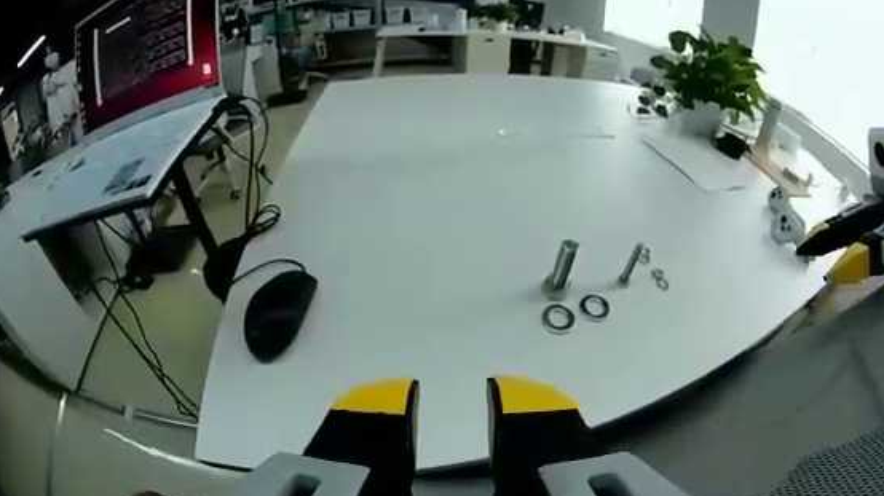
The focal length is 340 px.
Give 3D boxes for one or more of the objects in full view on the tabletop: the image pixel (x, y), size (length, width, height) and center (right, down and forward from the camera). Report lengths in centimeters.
1. black computer mouse: [275, 314], [10.9, 5.3, 3.4], [-16.6, 6.9, 31.7] cm

